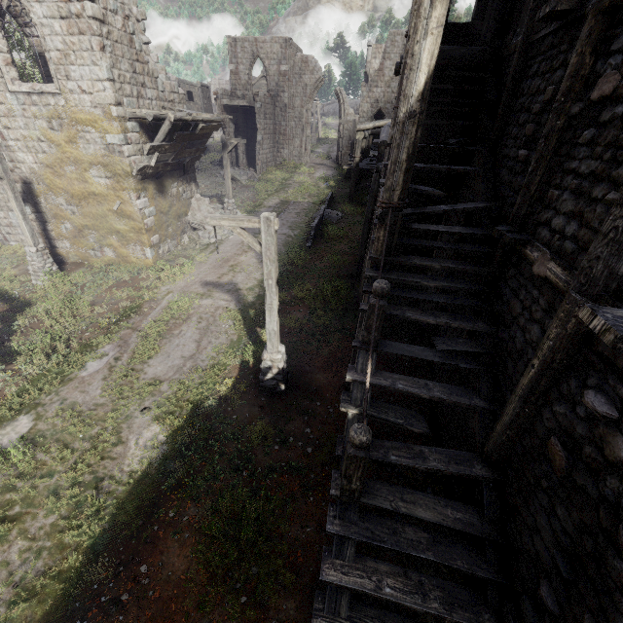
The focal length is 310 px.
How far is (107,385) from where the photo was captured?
340 inches

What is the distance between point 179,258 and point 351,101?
7627 centimetres

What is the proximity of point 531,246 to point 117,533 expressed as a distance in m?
8.51

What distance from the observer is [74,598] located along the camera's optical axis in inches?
196

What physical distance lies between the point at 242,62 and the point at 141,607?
38.6 m

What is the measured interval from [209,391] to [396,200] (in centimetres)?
679

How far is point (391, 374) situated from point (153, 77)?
643 inches

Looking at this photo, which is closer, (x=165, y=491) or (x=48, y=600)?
(x=48, y=600)

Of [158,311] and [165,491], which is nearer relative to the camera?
[165,491]

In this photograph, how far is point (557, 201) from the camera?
415 cm

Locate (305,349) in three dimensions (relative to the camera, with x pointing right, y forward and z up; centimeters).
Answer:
(-21, 1025, -127)

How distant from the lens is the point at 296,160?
3409cm

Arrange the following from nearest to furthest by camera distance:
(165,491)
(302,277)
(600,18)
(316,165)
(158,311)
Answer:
(600,18) → (165,491) → (158,311) → (302,277) → (316,165)

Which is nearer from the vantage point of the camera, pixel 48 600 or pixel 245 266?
pixel 48 600

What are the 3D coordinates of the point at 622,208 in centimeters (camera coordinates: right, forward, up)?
(279, 280, 92)

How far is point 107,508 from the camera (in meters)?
6.05

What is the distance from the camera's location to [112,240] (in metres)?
14.5

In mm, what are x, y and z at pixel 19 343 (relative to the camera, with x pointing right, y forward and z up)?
(-9162, 9789, -994)

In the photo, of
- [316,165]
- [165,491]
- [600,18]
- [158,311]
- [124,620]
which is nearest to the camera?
[600,18]

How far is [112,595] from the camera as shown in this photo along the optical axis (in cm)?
504

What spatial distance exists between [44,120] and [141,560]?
15540mm

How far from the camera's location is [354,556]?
433 cm

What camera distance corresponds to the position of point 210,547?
5.62 m
